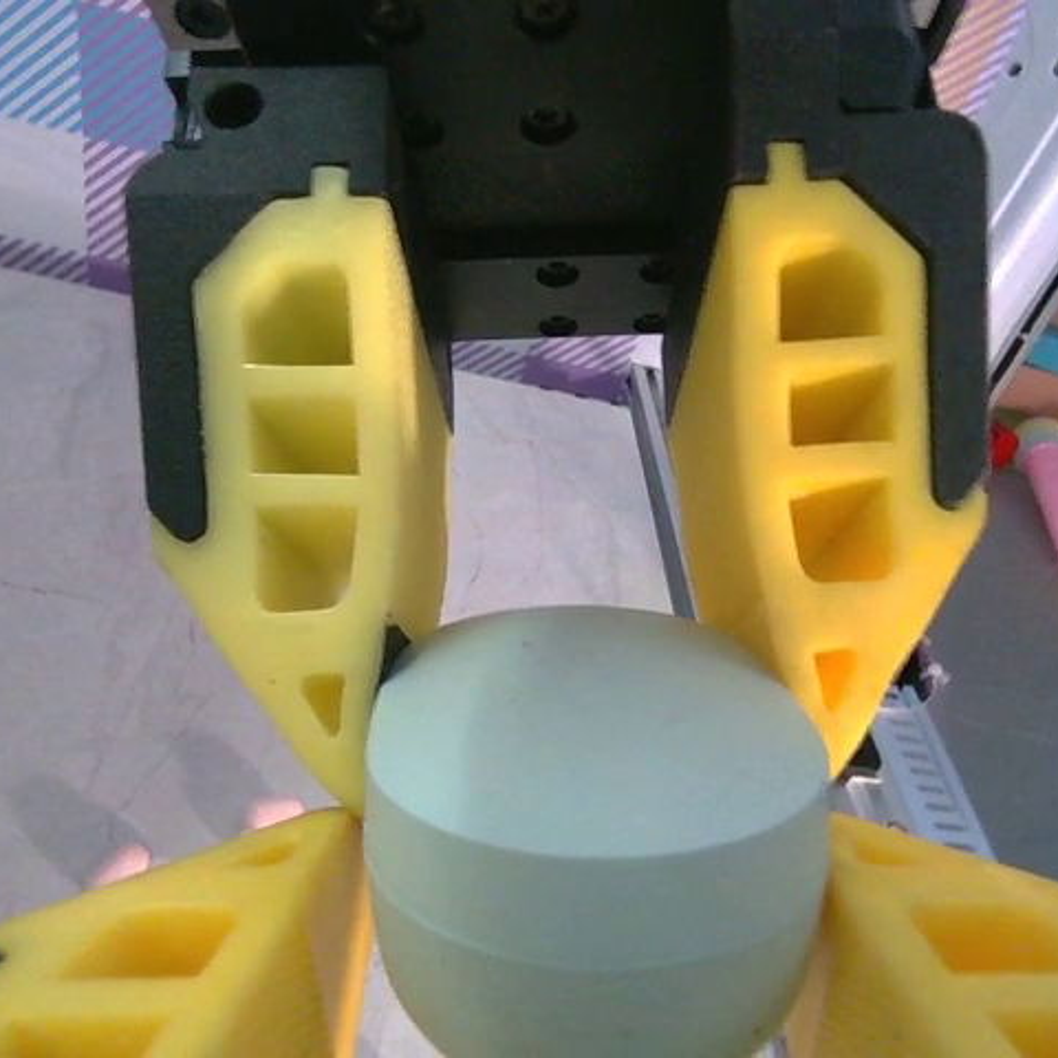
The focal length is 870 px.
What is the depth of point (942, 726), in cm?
48.5
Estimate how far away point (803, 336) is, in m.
0.095
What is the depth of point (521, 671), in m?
0.080
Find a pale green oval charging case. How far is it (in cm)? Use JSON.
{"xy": [589, 851], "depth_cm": 6.1}
